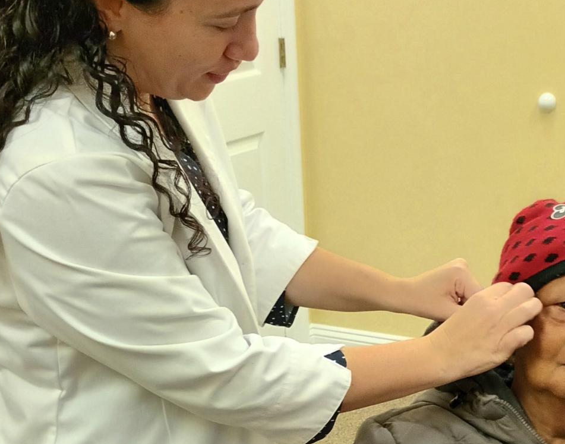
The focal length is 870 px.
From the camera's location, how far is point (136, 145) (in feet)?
3.34

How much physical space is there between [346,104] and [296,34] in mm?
283

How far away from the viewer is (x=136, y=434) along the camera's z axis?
1.10 meters

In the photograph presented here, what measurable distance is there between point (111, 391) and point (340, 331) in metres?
2.07

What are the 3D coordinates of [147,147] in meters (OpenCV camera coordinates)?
(-0.16, -0.09, 1.02)

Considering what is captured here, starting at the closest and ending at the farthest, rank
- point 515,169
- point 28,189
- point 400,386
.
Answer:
point 28,189, point 400,386, point 515,169

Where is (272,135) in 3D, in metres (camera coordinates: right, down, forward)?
(-0.03, -0.28, 2.86)

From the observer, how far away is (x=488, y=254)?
2710 mm

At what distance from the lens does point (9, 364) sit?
1115 millimetres

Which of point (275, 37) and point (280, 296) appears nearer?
point (280, 296)

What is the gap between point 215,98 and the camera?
258 centimetres

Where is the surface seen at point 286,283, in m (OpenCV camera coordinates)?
(0.01, 0.10, 1.43)

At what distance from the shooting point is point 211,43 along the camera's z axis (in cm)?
101

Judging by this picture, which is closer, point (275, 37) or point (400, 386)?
point (400, 386)

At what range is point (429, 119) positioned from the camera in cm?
268

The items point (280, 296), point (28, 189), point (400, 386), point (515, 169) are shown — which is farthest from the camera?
point (515, 169)

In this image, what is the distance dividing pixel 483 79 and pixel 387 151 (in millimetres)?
393

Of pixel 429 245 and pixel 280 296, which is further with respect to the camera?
pixel 429 245

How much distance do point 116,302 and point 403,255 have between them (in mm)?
1983

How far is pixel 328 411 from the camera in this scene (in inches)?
43.1

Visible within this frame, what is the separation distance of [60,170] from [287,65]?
196 centimetres

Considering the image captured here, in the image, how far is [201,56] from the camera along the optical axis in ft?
3.34

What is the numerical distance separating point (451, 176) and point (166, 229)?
1.76 metres
